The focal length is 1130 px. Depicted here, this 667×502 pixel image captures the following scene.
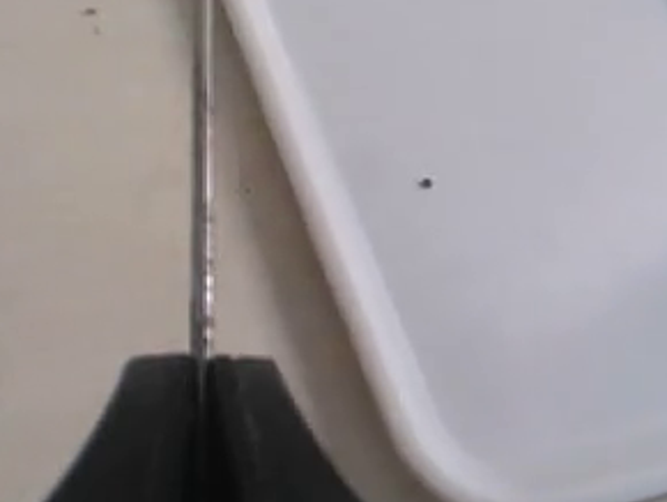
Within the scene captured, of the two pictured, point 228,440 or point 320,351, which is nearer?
point 228,440

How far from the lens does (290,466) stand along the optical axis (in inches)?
3.71

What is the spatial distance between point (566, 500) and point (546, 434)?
20 mm

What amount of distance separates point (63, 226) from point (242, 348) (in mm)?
59

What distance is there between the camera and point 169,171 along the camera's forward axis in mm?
322

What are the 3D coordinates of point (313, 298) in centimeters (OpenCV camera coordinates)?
(-0.6, 1.3, 31.6)

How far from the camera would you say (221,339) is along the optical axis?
0.301 metres

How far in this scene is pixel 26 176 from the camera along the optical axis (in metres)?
0.307

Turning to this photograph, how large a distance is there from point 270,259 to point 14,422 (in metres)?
0.084

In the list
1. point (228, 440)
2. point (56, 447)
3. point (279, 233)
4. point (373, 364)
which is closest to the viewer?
point (228, 440)

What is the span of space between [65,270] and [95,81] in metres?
0.065

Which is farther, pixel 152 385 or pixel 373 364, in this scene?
pixel 373 364

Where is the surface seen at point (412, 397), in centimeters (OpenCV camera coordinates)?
(2.0, 3.7, 30.3)

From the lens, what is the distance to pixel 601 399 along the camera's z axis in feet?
1.072

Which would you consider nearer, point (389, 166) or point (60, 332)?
point (60, 332)

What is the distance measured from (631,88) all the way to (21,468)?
9.37 inches

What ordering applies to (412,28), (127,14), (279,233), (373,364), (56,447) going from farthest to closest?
1. (412,28)
2. (127,14)
3. (279,233)
4. (373,364)
5. (56,447)

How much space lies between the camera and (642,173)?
1.226 feet

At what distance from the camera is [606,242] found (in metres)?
0.355

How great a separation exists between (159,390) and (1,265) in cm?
19.9

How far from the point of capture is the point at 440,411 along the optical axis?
30.9 centimetres

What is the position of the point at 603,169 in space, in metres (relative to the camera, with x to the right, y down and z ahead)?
(0.084, -0.026, 0.370)

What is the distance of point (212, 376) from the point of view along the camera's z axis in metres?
0.111
